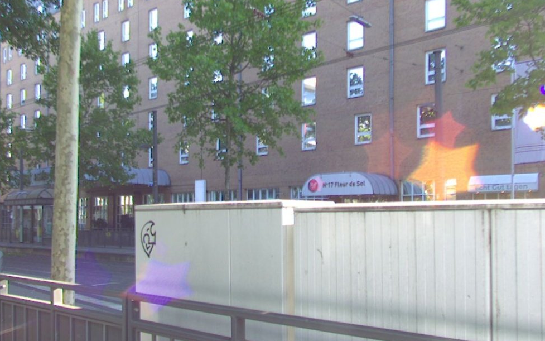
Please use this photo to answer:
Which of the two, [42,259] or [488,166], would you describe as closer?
[42,259]

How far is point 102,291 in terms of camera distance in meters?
12.8

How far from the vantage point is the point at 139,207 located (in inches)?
119

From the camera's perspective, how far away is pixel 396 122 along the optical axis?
31.6 m

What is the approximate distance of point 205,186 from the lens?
1613 inches

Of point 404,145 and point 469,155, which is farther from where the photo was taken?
point 404,145

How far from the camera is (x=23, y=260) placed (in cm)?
2367

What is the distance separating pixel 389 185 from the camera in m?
30.6

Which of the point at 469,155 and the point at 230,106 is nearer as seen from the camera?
the point at 230,106

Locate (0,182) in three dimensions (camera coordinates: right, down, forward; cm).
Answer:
(-2002, 81, 3973)

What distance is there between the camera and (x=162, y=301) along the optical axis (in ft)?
36.4

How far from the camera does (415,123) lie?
30911mm

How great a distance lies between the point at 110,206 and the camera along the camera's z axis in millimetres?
48589

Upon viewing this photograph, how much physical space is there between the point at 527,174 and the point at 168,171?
86.2 feet

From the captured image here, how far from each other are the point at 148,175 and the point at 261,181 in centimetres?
1363

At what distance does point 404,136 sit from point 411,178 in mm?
2281

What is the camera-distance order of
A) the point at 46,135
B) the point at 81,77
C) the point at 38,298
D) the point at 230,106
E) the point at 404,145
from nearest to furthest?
the point at 81,77 → the point at 38,298 → the point at 230,106 → the point at 46,135 → the point at 404,145

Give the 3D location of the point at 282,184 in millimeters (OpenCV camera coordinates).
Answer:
(594, 897, 36437)

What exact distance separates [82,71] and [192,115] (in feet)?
55.1

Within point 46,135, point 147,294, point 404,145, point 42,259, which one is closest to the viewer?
point 147,294

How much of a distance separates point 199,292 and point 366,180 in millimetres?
18192

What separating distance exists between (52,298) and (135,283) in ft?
15.4

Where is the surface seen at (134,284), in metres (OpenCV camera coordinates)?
(-3.54, 2.86, 13.96)
